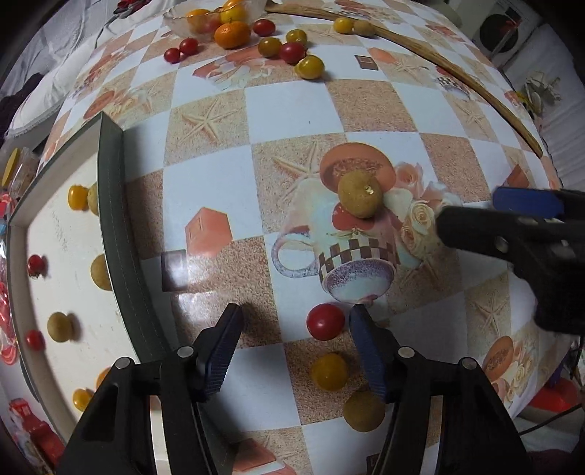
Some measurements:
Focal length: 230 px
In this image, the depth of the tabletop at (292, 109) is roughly 5.7 inches.
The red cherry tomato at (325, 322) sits 4.4 inches from the camera.
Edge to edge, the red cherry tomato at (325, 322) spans 0.8 inches.
